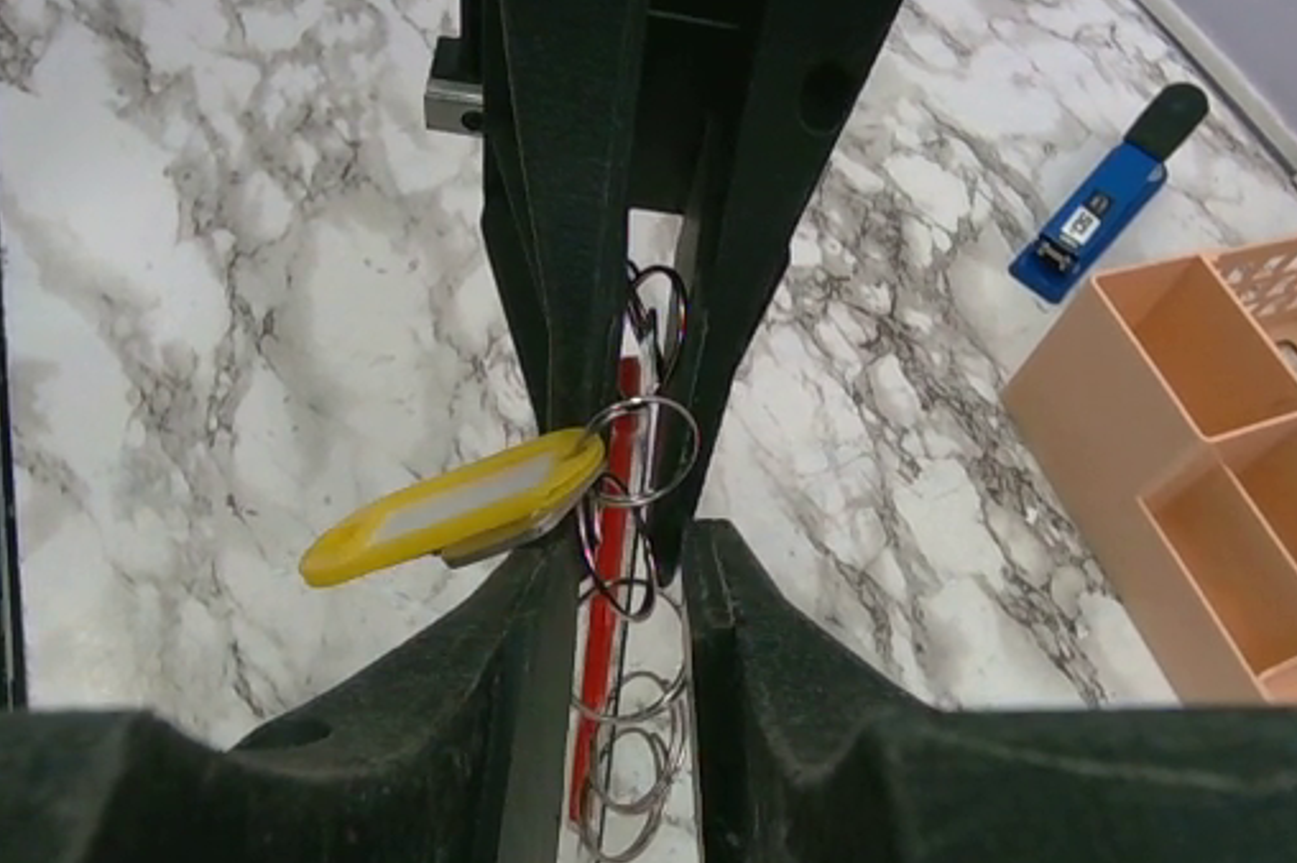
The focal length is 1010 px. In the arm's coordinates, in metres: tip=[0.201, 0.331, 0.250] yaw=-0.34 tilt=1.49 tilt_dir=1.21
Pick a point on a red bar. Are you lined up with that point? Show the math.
Red bar: pixel (611, 547)
Where the gripper would land if lowered vertically: (619, 566)
Offset right in the image ≈ -0.002 m
Offset up in the image ≈ 0.002 m
Image right, in the arm's axes = (cos(yaw), sin(yaw)) = (cos(-0.34), sin(-0.34)) = (0.943, -0.333)
Image up, in the arm's axes = (-sin(yaw), cos(yaw)) = (0.333, 0.943)
Move = offset right × image right + offset up × image up = -0.002 × (0.943, -0.333) + 0.002 × (0.333, 0.943) = (-0.001, 0.003) m
Goal = tip + move = (0.201, 0.331) + (-0.001, 0.003) = (0.200, 0.334) m
Length of the move = √((-0.001)² + 0.003²) = 0.003 m
Lined up (within 0.02 m)? 0.003 < 0.02, so yes
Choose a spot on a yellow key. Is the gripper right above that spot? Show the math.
Yellow key: pixel (471, 514)
Where the gripper would land if lowered vertically: (619, 566)
Offset right in the image ≈ -0.024 m
Offset up in the image ≈ -0.005 m, after correcting for the viewing angle (in raw pixels, the point is above the landing spot)
Image right, in the arm's axes = (cos(yaw), sin(yaw)) = (cos(-0.34), sin(-0.34)) = (0.943, -0.333)
Image up, in the arm's axes = (-sin(yaw), cos(yaw)) = (0.333, 0.943)
Move = offset right × image right + offset up × image up = -0.024 × (0.943, -0.333) + (-0.005) × (0.333, 0.943) = (-0.024, 0.003) m
Goal = tip + move = (0.201, 0.331) + (-0.024, 0.003) = (0.177, 0.334) m
Length of the move = √((-0.024)² + 0.003²) = 0.024 m
Lined up (within 0.02 m)? 0.024 ≥ 0.02, so no
